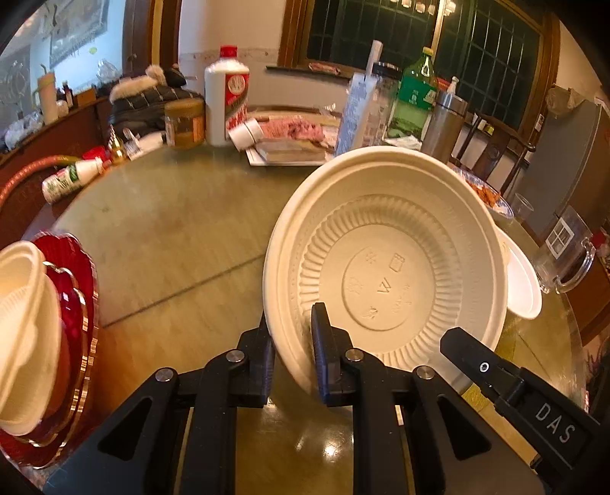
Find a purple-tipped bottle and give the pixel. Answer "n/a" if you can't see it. n/a
What's the depth to pixel (238, 110) (m)? Roughly is fine. Tell me briefly. It's 0.34 m away.
Find a jar and give the pixel. Answer "n/a" if you can't see it. (185, 122)
If I'm looking through this camera, how far away is the green bottle (m)? Roughly is fine. Tell me briefly. Answer "n/a" if you can't see it. Approximately 0.47 m.
Find the held bowl and give the pixel. Answer "n/a" if you can't see it. (464, 273)
Which one is closer up, the cream ribbed plastic bowl located at (385, 267) or pixel (196, 286)? Tell me briefly. Answer "n/a" if you can't see it. Should be the cream ribbed plastic bowl located at (385, 267).
